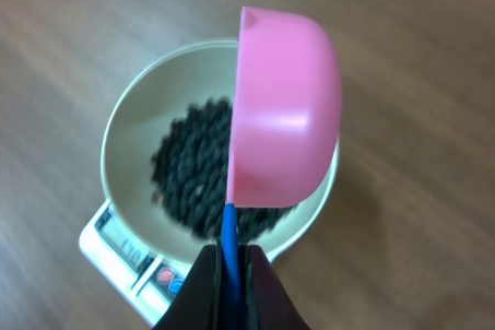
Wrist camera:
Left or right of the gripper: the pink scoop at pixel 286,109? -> right
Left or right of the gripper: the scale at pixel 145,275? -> left
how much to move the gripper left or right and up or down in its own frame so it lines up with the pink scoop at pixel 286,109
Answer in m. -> right by 0.014 metres, up by 0.038 metres
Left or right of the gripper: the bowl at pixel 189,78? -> left
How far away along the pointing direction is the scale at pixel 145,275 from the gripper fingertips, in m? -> 0.157 metres
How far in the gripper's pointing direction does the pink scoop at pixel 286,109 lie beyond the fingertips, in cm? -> 1.6 centimetres
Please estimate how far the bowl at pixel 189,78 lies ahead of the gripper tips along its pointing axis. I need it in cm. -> 22.1 centimetres
